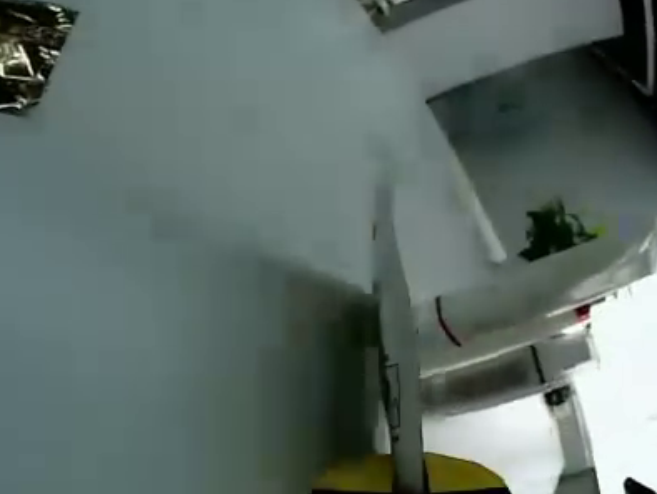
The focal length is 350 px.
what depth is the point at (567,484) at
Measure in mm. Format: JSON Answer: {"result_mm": 877}
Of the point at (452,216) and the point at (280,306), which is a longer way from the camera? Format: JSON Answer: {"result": "point at (452,216)"}
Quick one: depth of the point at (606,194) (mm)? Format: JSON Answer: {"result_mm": 1959}
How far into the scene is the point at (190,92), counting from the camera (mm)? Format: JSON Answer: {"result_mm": 148}
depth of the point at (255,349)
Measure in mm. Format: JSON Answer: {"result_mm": 123}
